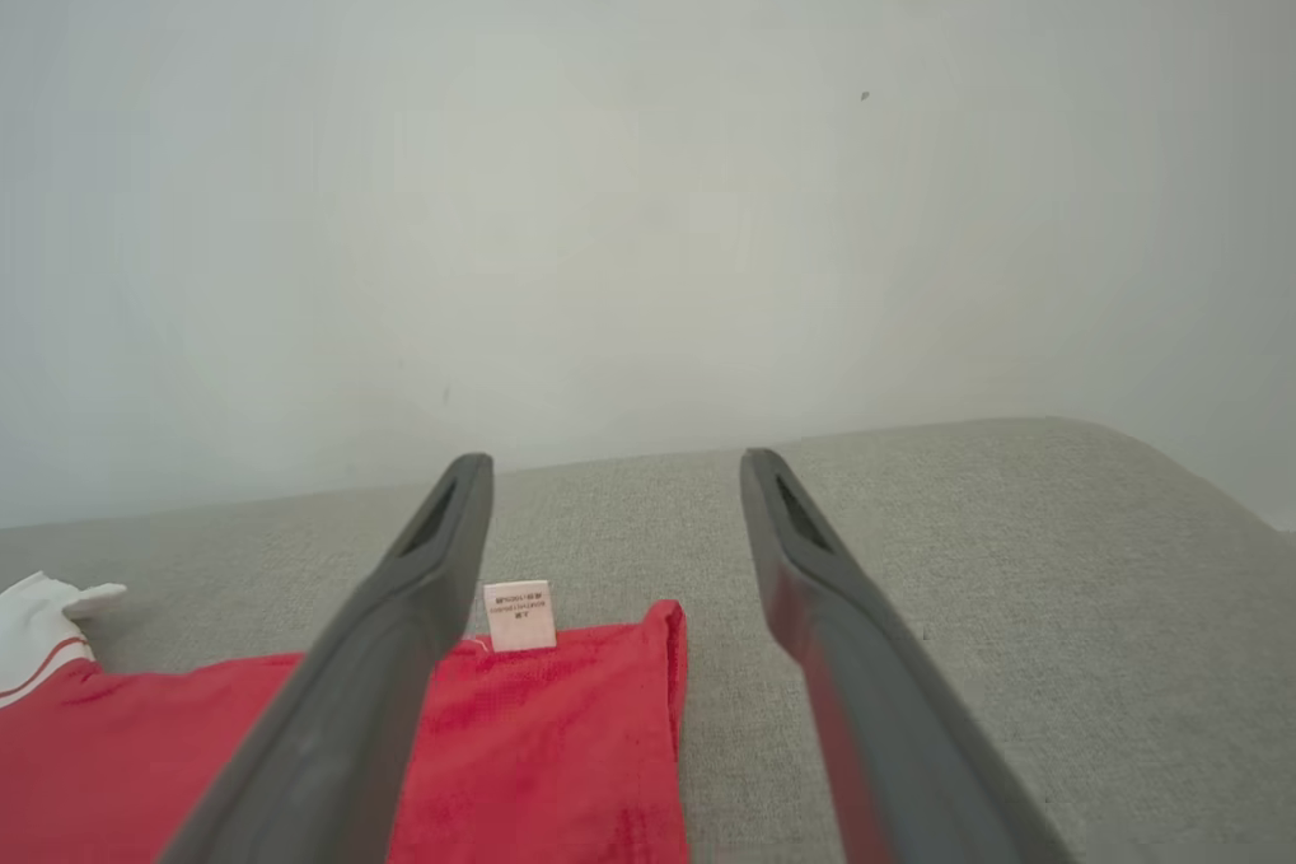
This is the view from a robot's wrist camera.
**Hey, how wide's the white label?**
~1.0 inches

